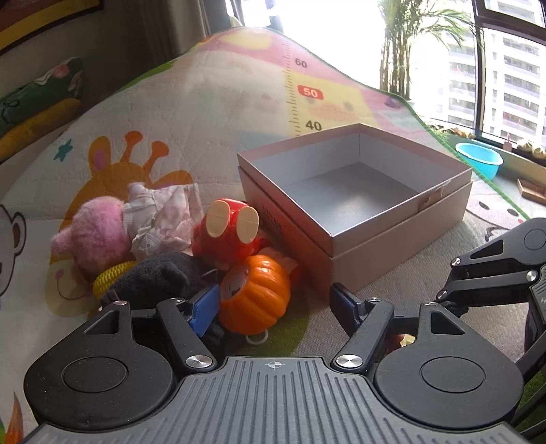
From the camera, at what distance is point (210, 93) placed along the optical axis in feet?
1.278

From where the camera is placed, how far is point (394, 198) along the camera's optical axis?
29.6 centimetres

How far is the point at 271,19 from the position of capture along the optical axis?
7.030ft

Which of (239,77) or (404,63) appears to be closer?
(239,77)

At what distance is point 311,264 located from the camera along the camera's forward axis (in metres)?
0.194

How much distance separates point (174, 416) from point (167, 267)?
4.62 inches

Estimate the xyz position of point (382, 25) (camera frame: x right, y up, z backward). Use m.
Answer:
(0.797, 1.467, -1.319)

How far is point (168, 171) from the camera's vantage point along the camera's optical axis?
346mm

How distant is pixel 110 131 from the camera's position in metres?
0.327

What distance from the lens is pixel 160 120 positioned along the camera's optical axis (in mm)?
350

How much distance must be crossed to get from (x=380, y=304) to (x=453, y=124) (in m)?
2.216

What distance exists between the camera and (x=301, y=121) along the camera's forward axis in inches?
17.30

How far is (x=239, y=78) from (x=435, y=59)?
189.5cm

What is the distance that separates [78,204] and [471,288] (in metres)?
0.458

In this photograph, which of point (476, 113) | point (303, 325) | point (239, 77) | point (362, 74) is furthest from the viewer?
point (362, 74)

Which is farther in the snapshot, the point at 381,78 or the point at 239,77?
the point at 381,78

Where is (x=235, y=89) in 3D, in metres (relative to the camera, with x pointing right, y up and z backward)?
(-0.069, 0.246, -0.413)

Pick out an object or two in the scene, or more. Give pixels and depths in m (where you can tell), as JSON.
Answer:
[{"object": "pink box", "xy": [355, 219]}, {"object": "orange pumpkin", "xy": [256, 297], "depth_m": 0.156}]
